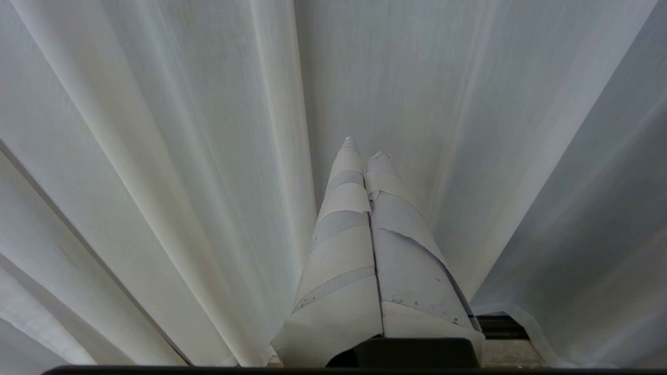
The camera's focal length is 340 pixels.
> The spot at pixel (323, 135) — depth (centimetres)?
37.9 centimeters
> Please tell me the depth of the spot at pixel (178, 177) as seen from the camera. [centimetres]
38.1 centimeters
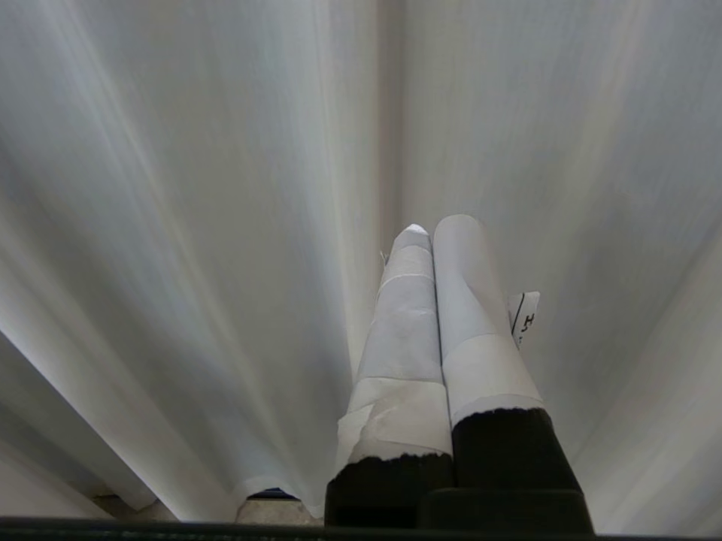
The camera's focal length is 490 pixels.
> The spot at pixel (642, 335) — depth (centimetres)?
43.6 centimeters
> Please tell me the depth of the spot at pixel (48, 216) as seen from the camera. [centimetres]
41.3 centimeters
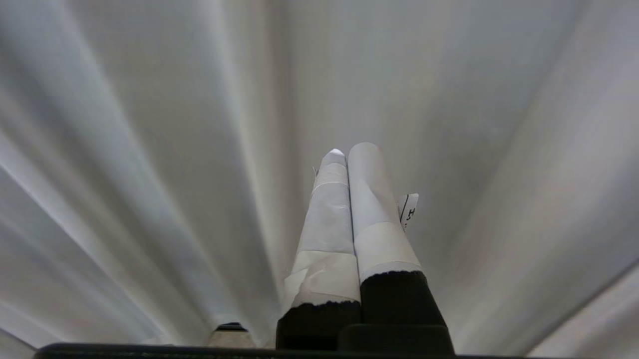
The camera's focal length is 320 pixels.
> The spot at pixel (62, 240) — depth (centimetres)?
48.3 centimeters
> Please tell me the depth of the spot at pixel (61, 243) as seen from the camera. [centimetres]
48.6 centimeters
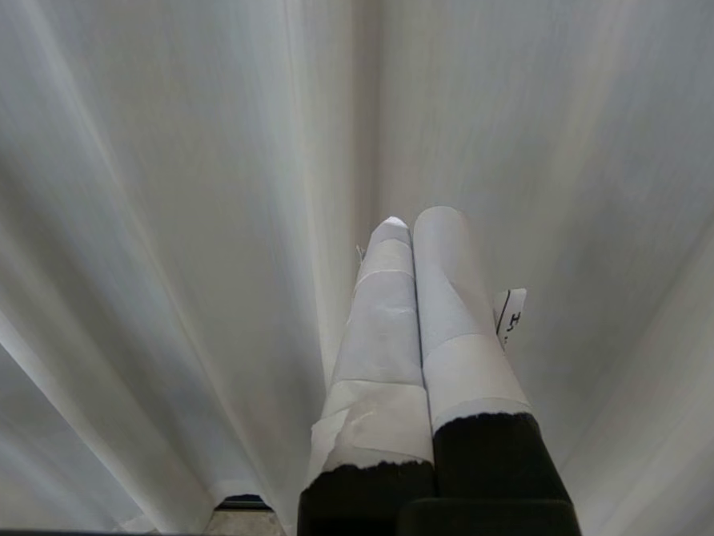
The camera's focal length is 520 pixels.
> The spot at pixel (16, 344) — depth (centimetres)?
44.5 centimeters
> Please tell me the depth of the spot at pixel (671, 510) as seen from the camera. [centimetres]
55.7 centimeters
